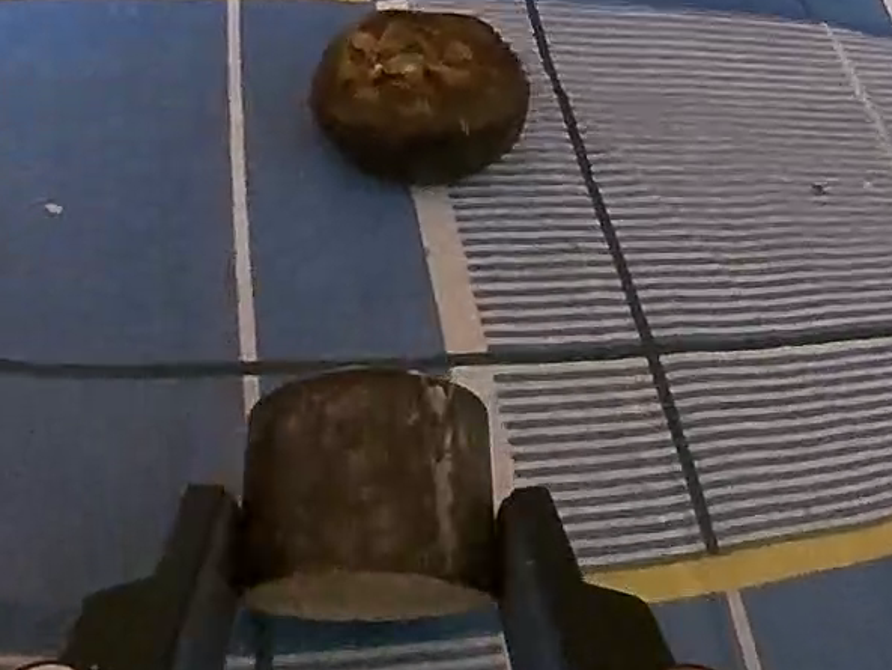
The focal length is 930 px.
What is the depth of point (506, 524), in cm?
11.2
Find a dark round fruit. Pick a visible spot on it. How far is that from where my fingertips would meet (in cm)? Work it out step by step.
Where the fingertips would meet: at (360, 508), depth: about 13.1 cm
Dark round fruit: at (424, 98), depth: about 18.2 cm
Forward = object depth - fingertip depth = 18.2 - 13.1 = 5.1 cm
Right of the fingertips: about 1.3 cm
Down from the fingertips: about -6.8 cm
Straight-line distance = sqrt(forward^2 + right^2 + down^2) = sqrt(5.1^2 + 1.3^2 + (-6.8)^2) = 8.6 cm
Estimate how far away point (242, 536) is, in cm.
11.6
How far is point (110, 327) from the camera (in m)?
0.164
